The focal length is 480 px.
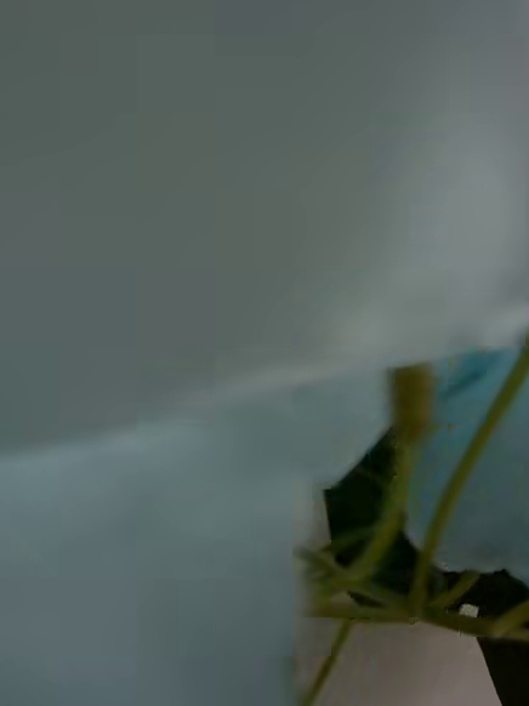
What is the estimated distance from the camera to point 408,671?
0.413ft

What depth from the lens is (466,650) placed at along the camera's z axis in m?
0.128

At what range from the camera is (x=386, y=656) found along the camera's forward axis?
12.5 cm

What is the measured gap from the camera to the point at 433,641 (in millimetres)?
126
